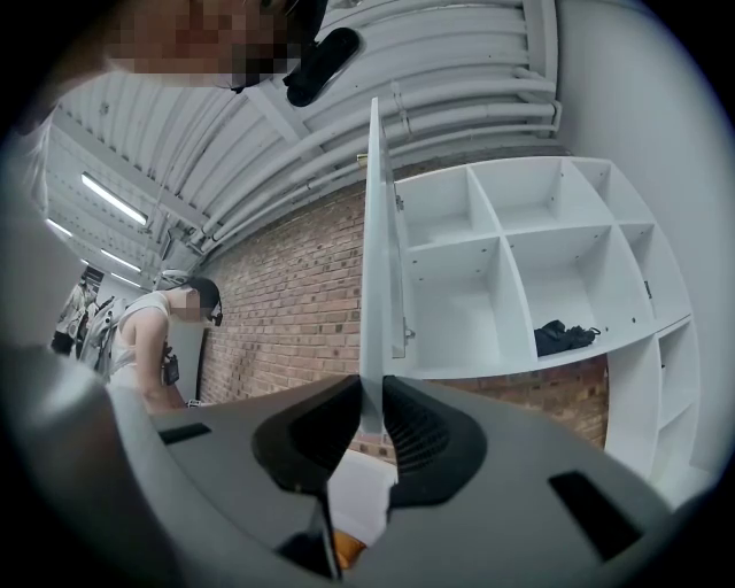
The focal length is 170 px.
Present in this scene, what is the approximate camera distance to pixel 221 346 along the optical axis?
48.29 inches

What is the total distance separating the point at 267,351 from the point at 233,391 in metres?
0.52

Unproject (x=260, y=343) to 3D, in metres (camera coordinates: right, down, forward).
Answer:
(-0.742, 0.352, 1.016)

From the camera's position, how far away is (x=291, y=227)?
1355 mm

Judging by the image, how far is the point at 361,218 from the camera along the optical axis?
1044 millimetres

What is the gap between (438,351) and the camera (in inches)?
21.29

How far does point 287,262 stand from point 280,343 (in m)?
0.58

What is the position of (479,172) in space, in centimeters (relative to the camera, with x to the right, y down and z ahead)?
(39.2, -42.9, 49.4)

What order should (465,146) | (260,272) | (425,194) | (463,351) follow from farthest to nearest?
1. (260,272)
2. (465,146)
3. (425,194)
4. (463,351)

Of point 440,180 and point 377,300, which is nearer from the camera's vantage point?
point 377,300

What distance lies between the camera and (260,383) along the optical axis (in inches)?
35.76

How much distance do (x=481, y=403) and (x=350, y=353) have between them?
74.1cm

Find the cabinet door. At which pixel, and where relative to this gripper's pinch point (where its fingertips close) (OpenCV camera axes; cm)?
(374, 253), offset (1.0, -8.1, 2.1)

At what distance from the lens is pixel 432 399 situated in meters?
0.07

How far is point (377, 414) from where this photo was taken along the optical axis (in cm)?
10.2

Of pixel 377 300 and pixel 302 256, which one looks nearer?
pixel 377 300

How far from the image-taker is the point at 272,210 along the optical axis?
4.901ft

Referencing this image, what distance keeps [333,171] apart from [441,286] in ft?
3.79
